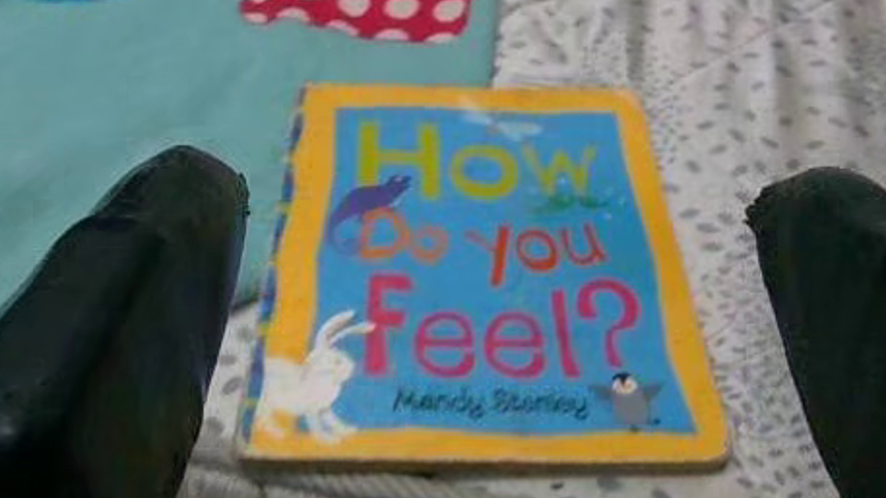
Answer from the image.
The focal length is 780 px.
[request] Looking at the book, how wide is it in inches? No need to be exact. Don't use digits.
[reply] seven inches
